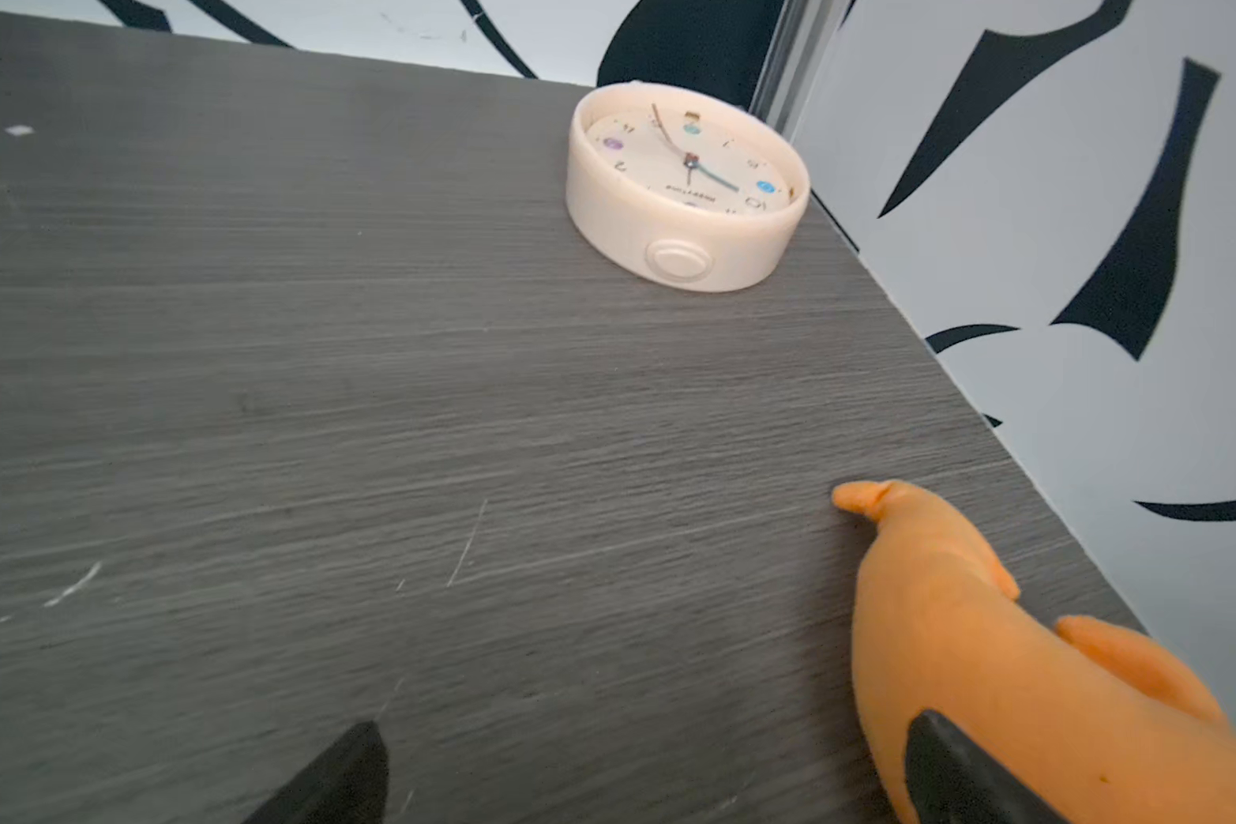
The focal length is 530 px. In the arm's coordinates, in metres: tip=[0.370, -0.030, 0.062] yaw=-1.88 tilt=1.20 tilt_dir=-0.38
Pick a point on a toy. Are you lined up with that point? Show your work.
Toy: at (993, 667)
Spot straight below the gripper: (634, 787)
Error right in the picture ~ 0.069 m
Error up in the picture ~ 0.015 m
Picture right, in the arm's axes = (cos(yaw), sin(yaw)) = (cos(-1.88), sin(-1.88)) = (-0.304, -0.953)
Picture up, in the arm's axes = (-sin(yaw), cos(yaw)) = (0.953, -0.304)
Move = error right * picture right + error up * picture up = 0.069 * (-0.304, -0.953) + 0.015 * (0.953, -0.304) = (-0.007, -0.070) m
Goal = tip + move = (0.370, -0.030) + (-0.007, -0.070) = (0.363, -0.100) m
Distance to move = sqrt((-0.007)**2 + (-0.070)**2) = 0.070 m
Lined up (within 0.02 m)? 0.070 >= 0.02, so no
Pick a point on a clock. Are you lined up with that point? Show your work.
Clock: at (687, 169)
Spot straight below the gripper: (634, 787)
Error right in the picture ~ 0.011 m
Error up in the picture ~ 0.243 m
Picture right, in the arm's axes = (cos(yaw), sin(yaw)) = (cos(-1.88), sin(-1.88)) = (-0.304, -0.953)
Picture up, in the arm's axes = (-sin(yaw), cos(yaw)) = (0.953, -0.304)
Move = error right * picture right + error up * picture up = 0.011 * (-0.304, -0.953) + 0.243 * (0.953, -0.304) = (0.228, -0.084) m
Goal = tip + move = (0.370, -0.030) + (0.228, -0.084) = (0.598, -0.114) m
Distance to move = sqrt(0.228**2 + (-0.084)**2) = 0.243 m
Lined up (within 0.02 m)? 0.243 >= 0.02, so no
